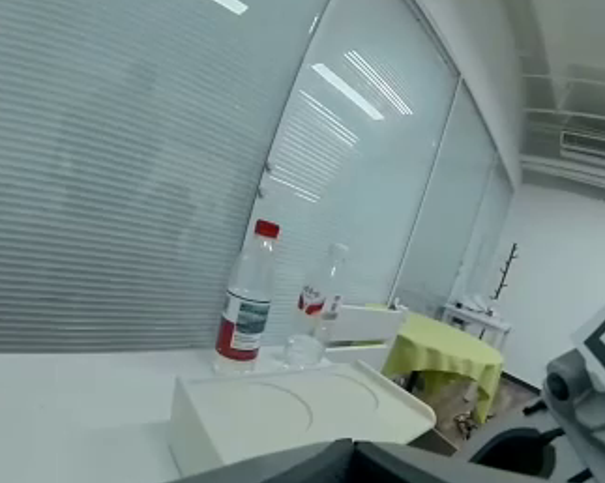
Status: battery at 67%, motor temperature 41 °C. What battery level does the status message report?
The battery level is reported as 67%.

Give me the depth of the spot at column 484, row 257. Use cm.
280

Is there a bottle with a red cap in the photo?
Yes, there is.

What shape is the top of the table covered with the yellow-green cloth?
Round

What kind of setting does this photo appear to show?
An indoor room, like an office or lab

